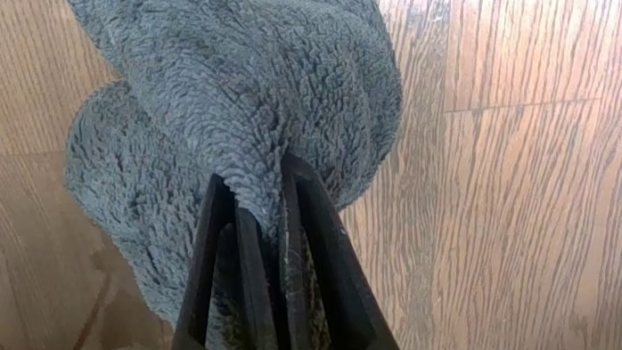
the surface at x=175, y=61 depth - 14.5 centimetres.
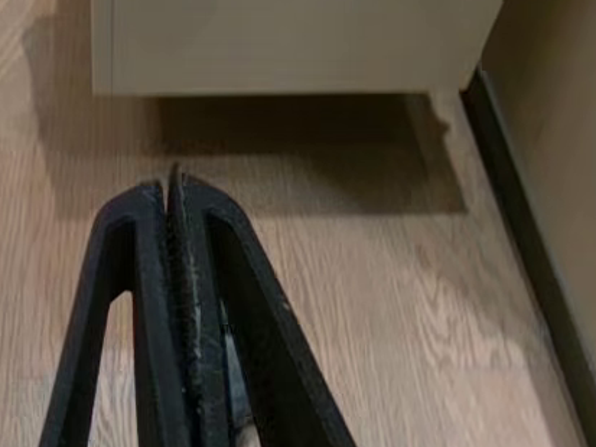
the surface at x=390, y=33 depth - 92.9 centimetres.
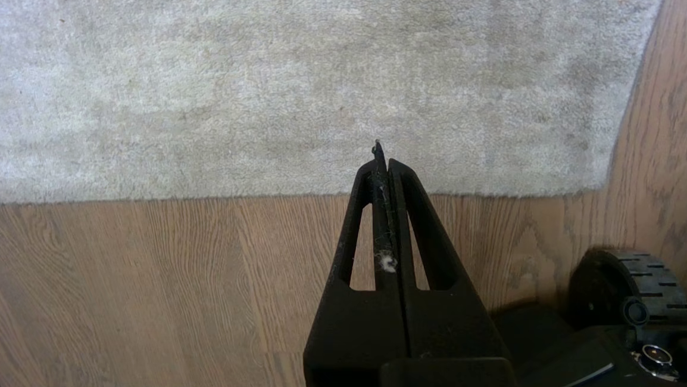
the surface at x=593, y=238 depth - 52.6 centimetres.
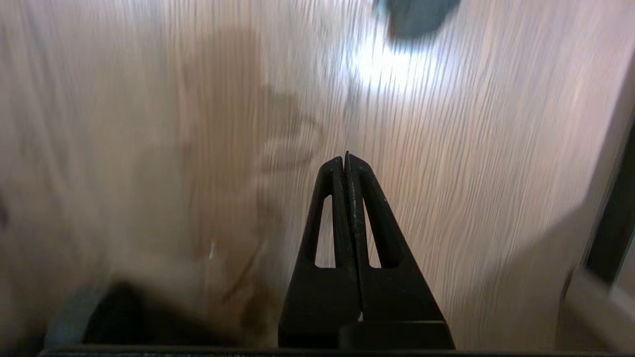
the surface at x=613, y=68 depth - 41.8 centimetres.
